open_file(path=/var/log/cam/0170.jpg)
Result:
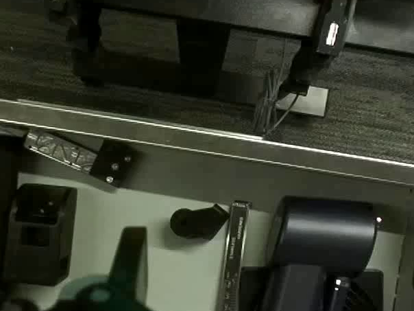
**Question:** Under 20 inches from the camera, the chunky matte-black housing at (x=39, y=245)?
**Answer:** Yes.

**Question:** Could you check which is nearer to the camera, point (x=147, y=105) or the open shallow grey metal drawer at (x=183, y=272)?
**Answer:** The open shallow grey metal drawer at (x=183, y=272).

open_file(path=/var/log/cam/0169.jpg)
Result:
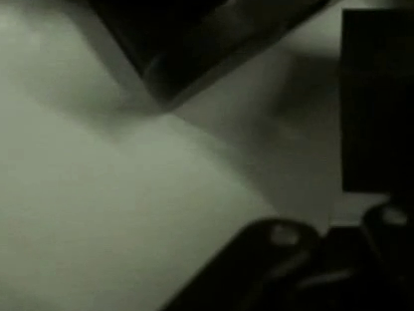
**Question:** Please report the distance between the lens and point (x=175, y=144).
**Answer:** 7.9 inches.

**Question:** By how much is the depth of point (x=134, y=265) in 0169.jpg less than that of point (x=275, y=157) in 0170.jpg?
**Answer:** 8.2 inches.

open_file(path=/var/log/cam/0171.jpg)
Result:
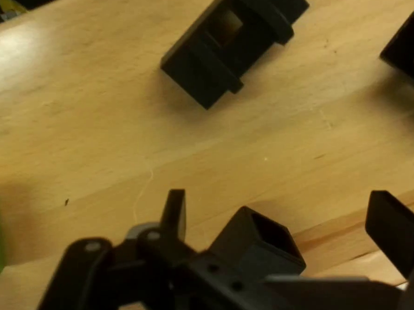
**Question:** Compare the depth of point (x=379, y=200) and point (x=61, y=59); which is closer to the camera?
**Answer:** Point (x=379, y=200).

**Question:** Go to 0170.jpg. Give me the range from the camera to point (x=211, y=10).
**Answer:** 18.3 inches.

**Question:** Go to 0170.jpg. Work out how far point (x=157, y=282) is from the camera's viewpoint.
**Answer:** 17.8 inches.

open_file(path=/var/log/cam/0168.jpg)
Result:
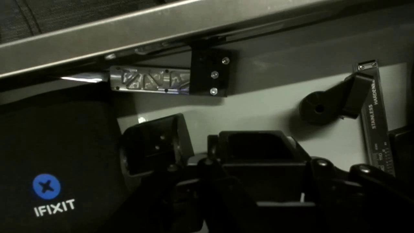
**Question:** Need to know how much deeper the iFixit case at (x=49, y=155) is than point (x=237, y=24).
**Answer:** 2.6 inches.

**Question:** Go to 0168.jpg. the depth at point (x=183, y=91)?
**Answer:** 7.7 inches.

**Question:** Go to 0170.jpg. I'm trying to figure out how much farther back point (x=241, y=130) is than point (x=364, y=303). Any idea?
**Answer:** 33.2 inches.

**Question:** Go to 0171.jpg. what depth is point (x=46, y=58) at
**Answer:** 7.7 inches.

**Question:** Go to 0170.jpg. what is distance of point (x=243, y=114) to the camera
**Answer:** 50.7 inches.

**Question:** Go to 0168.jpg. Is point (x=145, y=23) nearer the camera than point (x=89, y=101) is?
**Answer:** Yes.

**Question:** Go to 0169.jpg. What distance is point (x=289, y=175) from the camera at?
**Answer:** 7.9 inches.

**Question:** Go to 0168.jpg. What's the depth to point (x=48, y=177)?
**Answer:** 7.3 inches.

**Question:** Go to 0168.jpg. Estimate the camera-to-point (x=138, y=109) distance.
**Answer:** 8.2 inches.

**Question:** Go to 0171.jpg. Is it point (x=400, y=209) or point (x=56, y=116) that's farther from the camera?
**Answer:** Point (x=56, y=116).

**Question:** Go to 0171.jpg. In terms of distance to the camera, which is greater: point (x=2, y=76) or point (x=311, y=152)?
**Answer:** Point (x=311, y=152).

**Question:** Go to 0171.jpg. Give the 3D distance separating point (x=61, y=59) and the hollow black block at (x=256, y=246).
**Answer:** 6.3 inches.

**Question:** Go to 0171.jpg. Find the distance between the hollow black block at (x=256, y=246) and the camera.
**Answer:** 8.3 inches.

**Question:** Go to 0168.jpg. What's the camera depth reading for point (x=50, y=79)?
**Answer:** 7.9 inches.

